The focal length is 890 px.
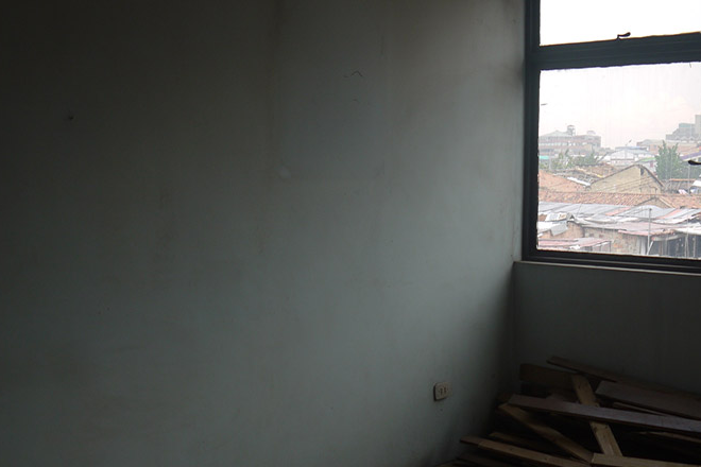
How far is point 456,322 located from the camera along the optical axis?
5.27m

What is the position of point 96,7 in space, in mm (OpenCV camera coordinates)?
(-1024, -908, 3663)

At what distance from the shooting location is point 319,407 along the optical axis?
4557 millimetres

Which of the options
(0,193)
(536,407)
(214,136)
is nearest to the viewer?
(0,193)

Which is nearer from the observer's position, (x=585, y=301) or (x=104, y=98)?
(x=104, y=98)

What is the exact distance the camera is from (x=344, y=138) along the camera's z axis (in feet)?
15.1

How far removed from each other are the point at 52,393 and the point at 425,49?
8.89 ft

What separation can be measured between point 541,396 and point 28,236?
3.23 metres

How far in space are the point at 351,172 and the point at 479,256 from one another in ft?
3.85

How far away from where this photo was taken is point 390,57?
4798 mm

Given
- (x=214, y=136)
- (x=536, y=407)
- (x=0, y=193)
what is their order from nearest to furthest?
(x=0, y=193)
(x=214, y=136)
(x=536, y=407)

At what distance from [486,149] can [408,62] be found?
82 cm

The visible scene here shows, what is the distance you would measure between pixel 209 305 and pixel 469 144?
1999 millimetres

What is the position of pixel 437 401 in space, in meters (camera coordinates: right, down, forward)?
(0.51, 0.99, 5.17)

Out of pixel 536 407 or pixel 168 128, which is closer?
pixel 168 128

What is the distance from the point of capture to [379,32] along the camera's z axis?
4.73m

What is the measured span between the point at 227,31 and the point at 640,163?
8.36ft

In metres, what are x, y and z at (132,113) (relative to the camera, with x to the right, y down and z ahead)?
(-0.92, -0.51, 3.80)

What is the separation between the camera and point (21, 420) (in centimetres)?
350

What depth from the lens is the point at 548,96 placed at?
5.53m

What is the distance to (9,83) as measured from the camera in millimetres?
3432

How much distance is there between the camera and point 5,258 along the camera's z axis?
11.3ft

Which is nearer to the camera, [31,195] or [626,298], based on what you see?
[31,195]
